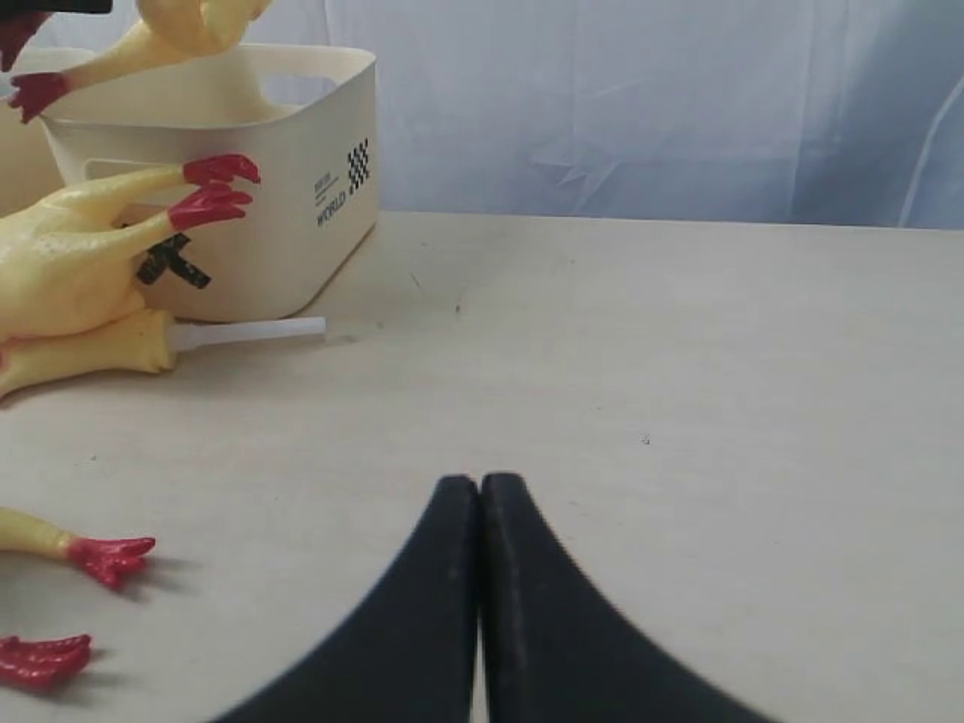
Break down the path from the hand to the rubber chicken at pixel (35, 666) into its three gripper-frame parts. left 17.0 cm; down 15.2 cm; forward 12.6 cm
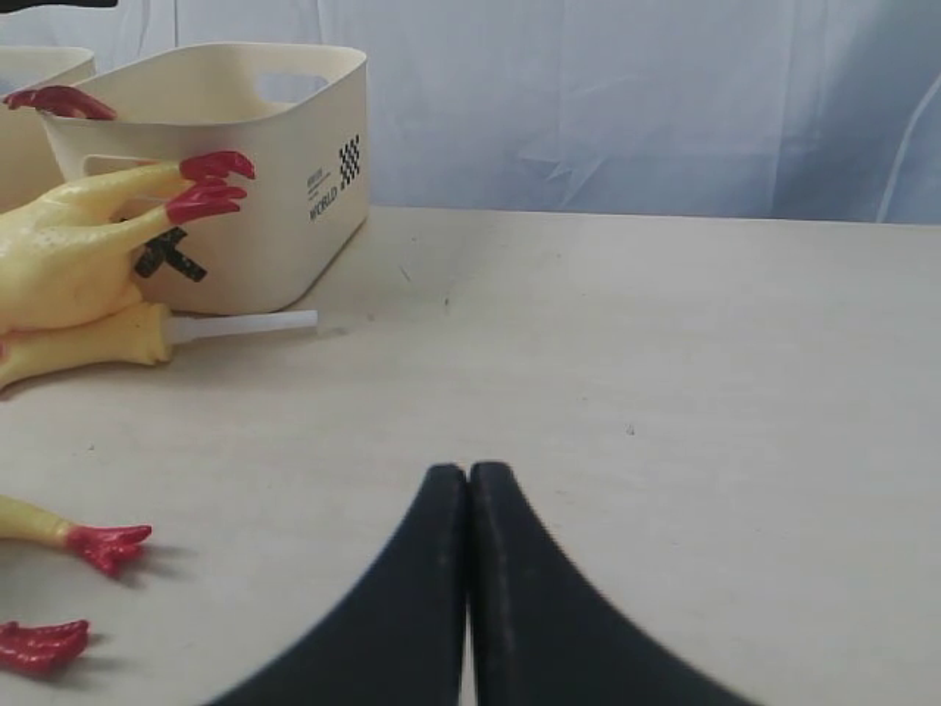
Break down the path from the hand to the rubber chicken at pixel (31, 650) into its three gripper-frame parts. left 17.1 cm; down 15.2 cm; forward 12.7 cm
